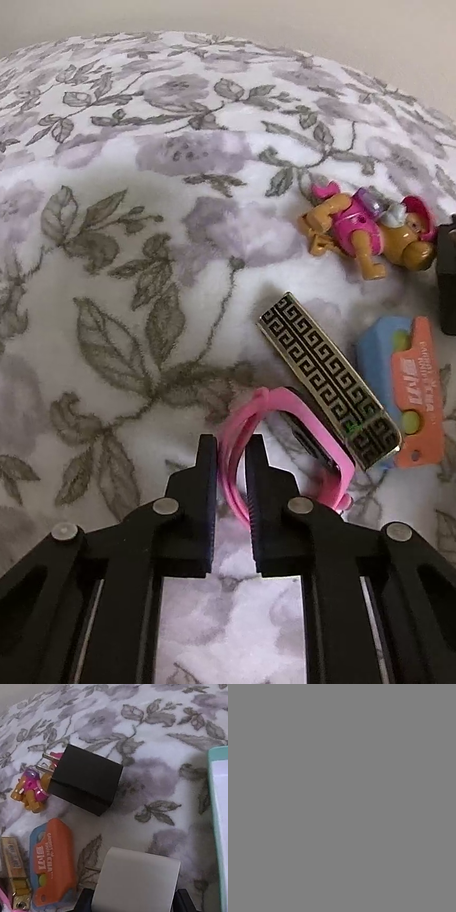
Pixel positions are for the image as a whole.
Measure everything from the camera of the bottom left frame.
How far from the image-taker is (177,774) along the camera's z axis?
0.561 ft

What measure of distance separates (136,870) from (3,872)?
15.5 centimetres

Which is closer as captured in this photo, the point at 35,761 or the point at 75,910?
the point at 75,910

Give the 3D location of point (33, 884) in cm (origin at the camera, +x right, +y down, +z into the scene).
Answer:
(-6.3, 6.3, 14.2)

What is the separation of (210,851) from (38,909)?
133 mm

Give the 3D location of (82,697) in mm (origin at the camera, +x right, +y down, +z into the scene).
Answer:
(-55, -173, 329)

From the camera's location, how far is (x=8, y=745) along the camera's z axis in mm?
342

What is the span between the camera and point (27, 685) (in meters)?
0.453

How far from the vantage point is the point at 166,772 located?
6.92 inches

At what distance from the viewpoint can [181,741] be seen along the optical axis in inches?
7.34

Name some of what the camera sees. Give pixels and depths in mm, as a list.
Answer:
- teal-rimmed tray (214, 803): 117 mm
- white plug adapter (137, 888): 96 mm

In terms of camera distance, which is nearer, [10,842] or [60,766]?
[60,766]

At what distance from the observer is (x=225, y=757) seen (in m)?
0.139

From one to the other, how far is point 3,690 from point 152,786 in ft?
1.793

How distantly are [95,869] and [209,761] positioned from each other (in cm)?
11.4

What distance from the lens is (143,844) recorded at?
0.149 m

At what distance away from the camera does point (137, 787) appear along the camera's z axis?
0.179 metres

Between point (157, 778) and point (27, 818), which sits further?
point (27, 818)
